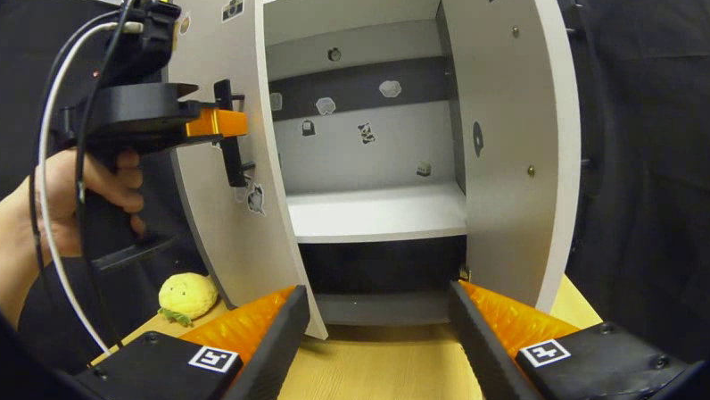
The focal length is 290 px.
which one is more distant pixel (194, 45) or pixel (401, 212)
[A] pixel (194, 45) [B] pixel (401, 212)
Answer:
B
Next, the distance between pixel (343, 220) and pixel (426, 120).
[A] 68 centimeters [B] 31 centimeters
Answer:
B
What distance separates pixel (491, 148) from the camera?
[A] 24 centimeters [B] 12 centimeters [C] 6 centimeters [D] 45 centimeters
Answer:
A
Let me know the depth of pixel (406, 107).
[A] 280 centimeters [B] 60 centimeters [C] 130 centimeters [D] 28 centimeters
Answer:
B
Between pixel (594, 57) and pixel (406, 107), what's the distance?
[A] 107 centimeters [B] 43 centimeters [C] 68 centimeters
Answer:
C
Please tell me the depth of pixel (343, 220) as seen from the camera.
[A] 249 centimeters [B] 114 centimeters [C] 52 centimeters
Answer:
C
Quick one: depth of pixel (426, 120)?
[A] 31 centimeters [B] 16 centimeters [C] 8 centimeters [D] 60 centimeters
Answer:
D
